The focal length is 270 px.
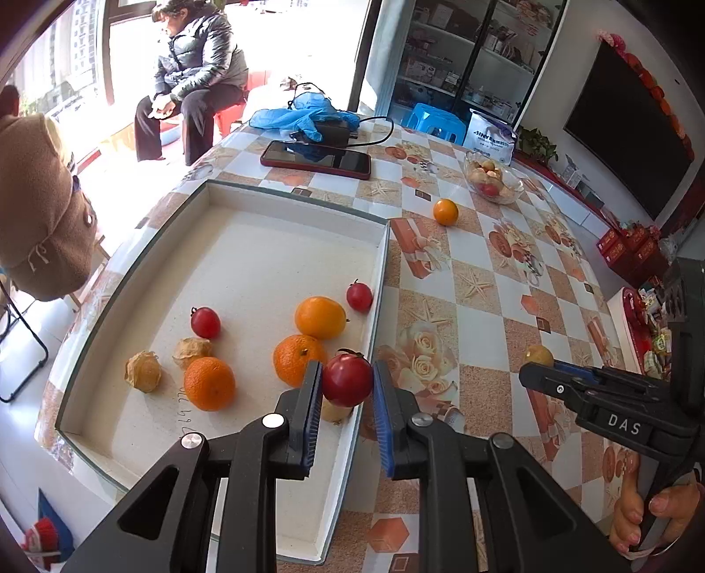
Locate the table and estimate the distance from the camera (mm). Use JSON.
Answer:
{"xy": [476, 317], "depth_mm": 256}

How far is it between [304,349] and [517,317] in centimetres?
24.5

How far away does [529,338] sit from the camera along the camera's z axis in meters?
0.255

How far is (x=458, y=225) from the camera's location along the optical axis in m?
0.338

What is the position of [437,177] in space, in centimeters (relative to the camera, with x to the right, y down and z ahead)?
(15.5, -20.7, 40.6)

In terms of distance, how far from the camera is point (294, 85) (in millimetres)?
889

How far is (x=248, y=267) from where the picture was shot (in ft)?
0.773

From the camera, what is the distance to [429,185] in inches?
15.12

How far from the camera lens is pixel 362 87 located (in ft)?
3.770

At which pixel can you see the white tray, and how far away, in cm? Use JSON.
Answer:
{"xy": [246, 194], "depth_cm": 25.7}

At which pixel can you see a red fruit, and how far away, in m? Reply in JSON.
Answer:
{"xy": [347, 379], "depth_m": 0.105}

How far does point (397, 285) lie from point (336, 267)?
61 millimetres

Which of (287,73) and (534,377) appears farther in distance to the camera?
(287,73)

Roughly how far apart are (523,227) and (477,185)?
110 millimetres

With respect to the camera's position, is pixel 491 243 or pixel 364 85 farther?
pixel 364 85

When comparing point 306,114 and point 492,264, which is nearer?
point 492,264

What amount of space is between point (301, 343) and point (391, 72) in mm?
1671

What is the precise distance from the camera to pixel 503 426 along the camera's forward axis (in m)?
0.195

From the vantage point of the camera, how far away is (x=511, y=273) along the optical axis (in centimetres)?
30.8

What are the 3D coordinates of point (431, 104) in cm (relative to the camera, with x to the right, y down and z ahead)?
(57.5, -132.1, 141.2)
